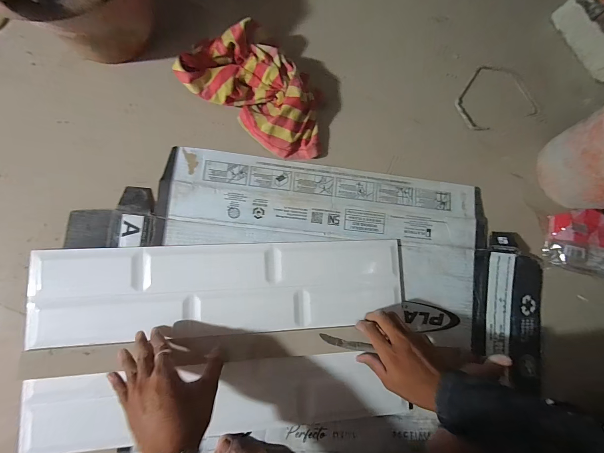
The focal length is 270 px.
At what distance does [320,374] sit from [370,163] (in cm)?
45.7

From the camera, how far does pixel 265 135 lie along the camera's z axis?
47.1 cm

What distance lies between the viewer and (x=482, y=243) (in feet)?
1.726

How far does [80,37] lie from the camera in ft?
1.303

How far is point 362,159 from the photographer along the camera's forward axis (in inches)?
25.86

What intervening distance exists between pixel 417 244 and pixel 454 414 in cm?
26.5

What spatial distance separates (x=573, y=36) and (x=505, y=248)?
1.557 feet

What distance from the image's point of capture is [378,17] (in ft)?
1.876

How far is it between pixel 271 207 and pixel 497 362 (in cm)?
42.3

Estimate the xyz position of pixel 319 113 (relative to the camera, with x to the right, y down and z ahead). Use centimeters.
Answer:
(3.3, -21.6, 52.6)

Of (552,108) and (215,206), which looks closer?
(215,206)

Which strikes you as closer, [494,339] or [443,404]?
[443,404]

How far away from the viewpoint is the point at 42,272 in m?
0.419

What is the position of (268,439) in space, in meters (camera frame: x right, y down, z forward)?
(-0.055, 0.347, 0.448)

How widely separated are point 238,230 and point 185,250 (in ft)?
0.304

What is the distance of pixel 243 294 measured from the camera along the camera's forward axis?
0.458m

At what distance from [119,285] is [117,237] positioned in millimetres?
80

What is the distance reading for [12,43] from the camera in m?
0.460

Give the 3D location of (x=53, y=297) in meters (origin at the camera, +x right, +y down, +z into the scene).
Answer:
(-0.375, 0.107, 0.414)

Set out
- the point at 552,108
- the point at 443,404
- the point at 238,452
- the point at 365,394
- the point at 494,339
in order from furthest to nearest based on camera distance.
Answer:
the point at 552,108 > the point at 494,339 > the point at 365,394 > the point at 238,452 > the point at 443,404

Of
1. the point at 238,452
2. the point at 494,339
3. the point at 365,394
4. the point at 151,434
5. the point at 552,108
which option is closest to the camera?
the point at 151,434

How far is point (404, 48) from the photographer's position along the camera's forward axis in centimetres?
54.7

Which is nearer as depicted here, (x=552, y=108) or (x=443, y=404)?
(x=443, y=404)
